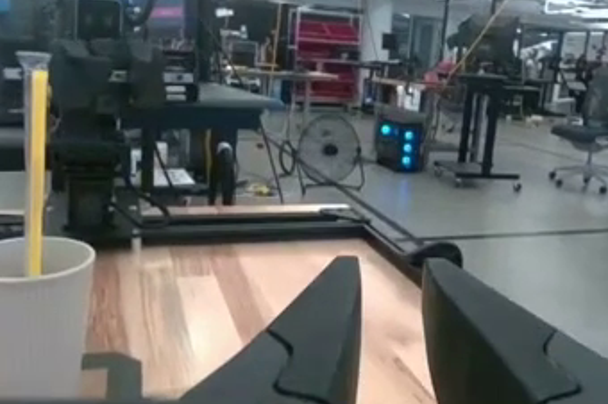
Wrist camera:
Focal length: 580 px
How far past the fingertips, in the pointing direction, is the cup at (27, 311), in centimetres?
21.7 centimetres
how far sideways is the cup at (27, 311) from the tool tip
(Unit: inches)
Left by 8.2 inches
